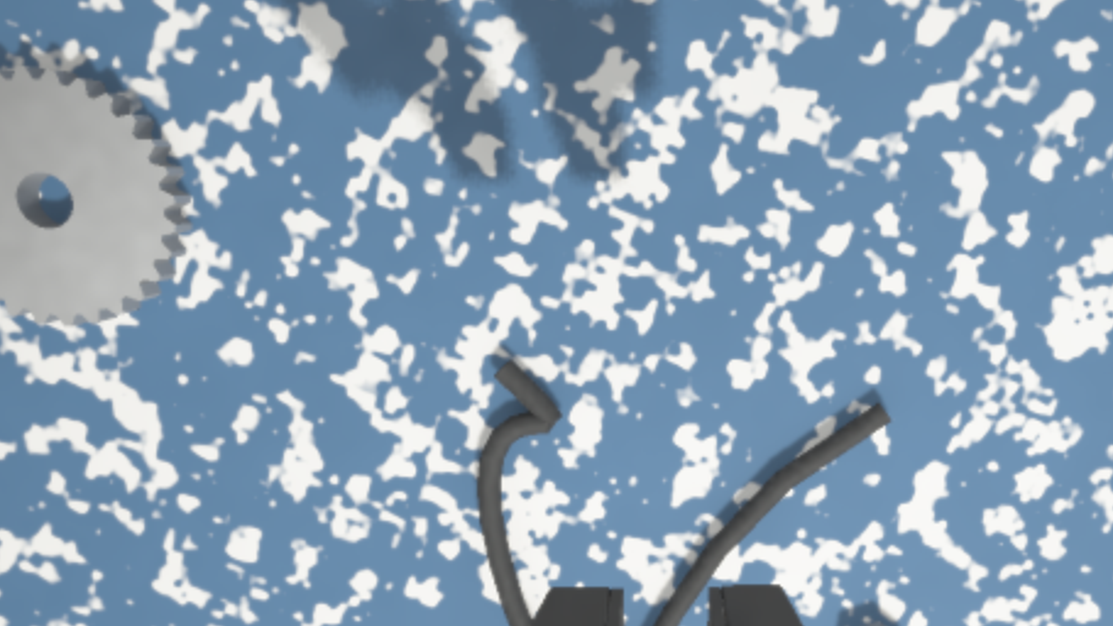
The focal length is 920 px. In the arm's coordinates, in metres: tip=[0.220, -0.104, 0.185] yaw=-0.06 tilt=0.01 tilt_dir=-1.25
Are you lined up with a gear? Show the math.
Gear: at (6, 213)
Spot straight below the gripper: (663, 449)
Offset right in the image: about -0.147 m
Offset up in the image: about 0.058 m
Image right, in the arm's axes = (cos(yaw), sin(yaw)) = (cos(-0.06), sin(-0.06)) = (0.998, -0.060)
Image up, in the arm's axes = (-sin(yaw), cos(yaw)) = (0.060, 0.998)
Move = offset right * image right + offset up * image up = -0.147 * (0.998, -0.060) + 0.058 * (0.060, 0.998) = (-0.143, 0.067) m
New position = tip + move = (0.220, -0.104) + (-0.143, 0.067) = (0.077, -0.037) m
Distance to move = sqrt((-0.143)^2 + 0.067^2) = 0.158 m
Lined up (within 0.02 m)? 0.158 >= 0.02, so no
